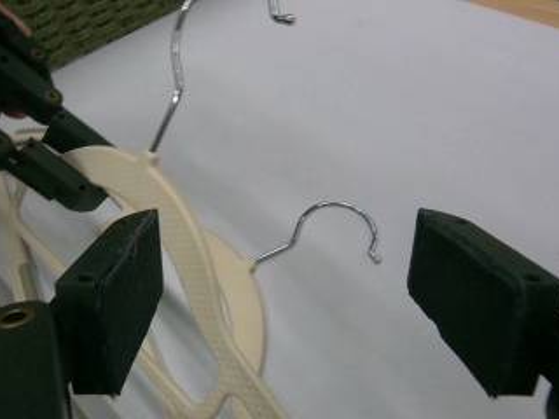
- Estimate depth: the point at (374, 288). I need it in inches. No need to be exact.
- Seen from the camera, the point at (374, 288) lies at a depth of 8 inches.
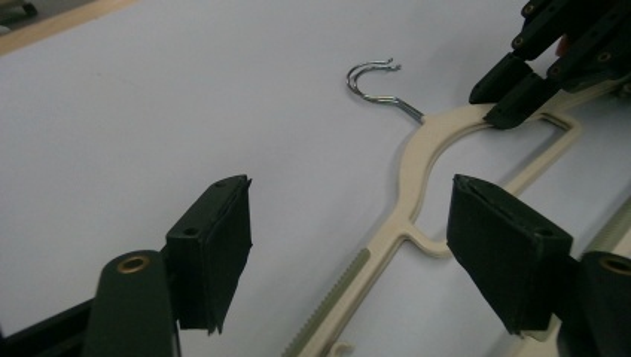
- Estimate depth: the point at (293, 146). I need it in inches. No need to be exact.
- Seen from the camera, the point at (293, 146) lies at a depth of 9 inches.
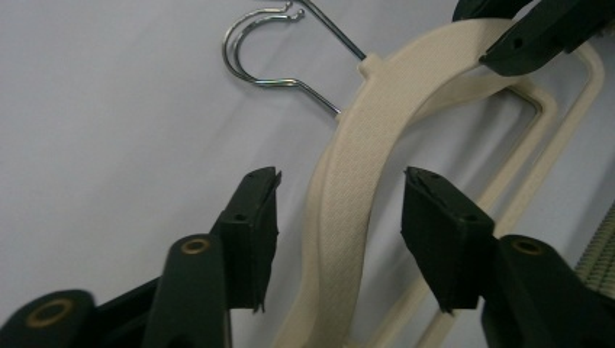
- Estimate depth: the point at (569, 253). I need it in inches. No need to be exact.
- Seen from the camera, the point at (569, 253) lies at a depth of 5 inches.
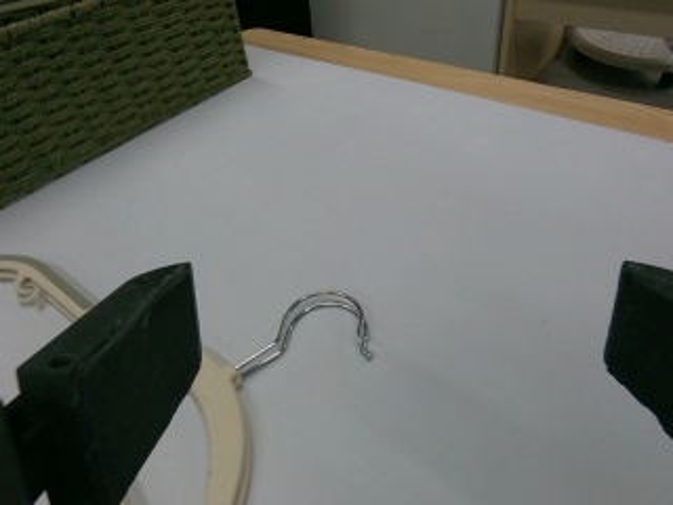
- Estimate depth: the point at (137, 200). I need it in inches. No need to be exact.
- Seen from the camera, the point at (137, 200) lies at a depth of 15 inches.
